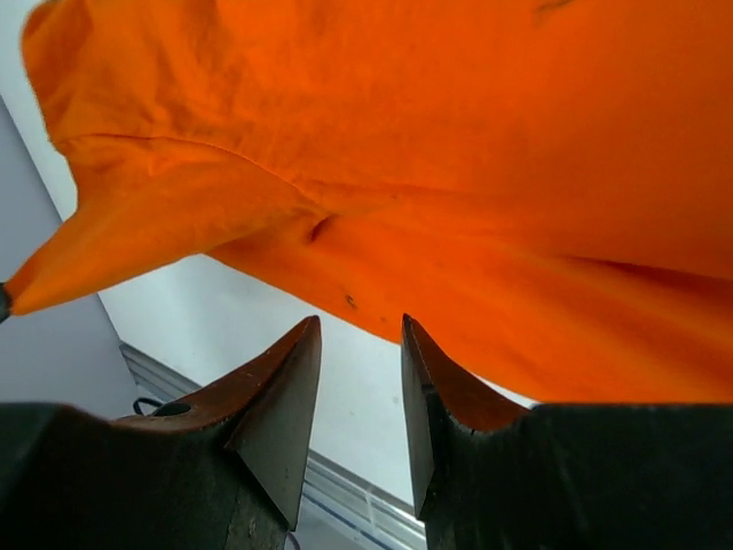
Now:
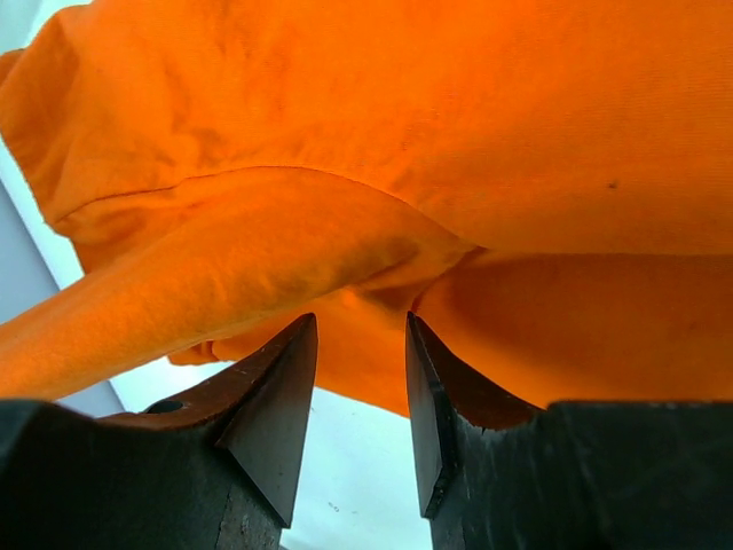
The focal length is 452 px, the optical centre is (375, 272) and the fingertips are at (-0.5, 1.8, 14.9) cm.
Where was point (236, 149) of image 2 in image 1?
[198, 125]
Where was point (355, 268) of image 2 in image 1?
[275, 218]
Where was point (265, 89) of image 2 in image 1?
[221, 92]
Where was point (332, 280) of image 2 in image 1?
[262, 224]
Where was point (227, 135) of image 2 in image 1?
[193, 113]
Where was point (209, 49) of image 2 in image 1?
[189, 55]
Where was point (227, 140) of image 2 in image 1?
[192, 116]
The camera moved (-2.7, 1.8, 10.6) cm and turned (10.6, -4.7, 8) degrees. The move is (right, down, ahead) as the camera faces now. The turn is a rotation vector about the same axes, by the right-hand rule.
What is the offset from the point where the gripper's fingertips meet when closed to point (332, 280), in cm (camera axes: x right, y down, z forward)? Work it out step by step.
Same point in image 1: (262, 224)
Lens distortion: too large to triangulate
Estimated depth ≈ 15.1 cm
Right of the camera = (x - centre x) × depth / focal length = (332 - 375) × 15.1 / 452 = -1.4 cm
Down from the camera = (y - centre y) × depth / focal length = (280 - 272) × 15.1 / 452 = 0.3 cm
From the fingertips = (right, down, depth) - fingertips = (-1.4, 0.3, 15.1) - (-0.5, 1.8, 14.9) = (-0.9, -1.5, 0.2) cm
Between the fingers? maybe
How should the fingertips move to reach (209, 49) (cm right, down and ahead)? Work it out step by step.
Same point in image 1: (189, 55)
Lens distortion: small
Corrected for the turn = (189, 55) rotated by (-10.6, 4.7, -8) degrees = (221, 177)
Disparity in y = 177 - 49 = 128 px
Pixels from centre = 177 - 272 = -95 px
Depth = (focal length × move down - pixels from centre × move ahead) / disparity = (452 × 1.8 - (-95) × 10.6) / 128 = (813.6 - (-1007)) / 128 = 1820.6 / 128 = 14.2 cm
Right of the camera = (x - centre x) × depth / focal length = (209 - 375) × 14.2 / 452 = -5.2 cm
Down from the camera = (y - centre y) × depth / focal length = (49 - 272) × 14.2 / 452 = -7.0 cm
From the fingertips = (right, down, depth) - fingertips = (-5.2, -7.0, 14.2) - (-0.5, 1.8, 14.9) = (-4.7, -8.8, -0.7) cm
Between the fingers? no
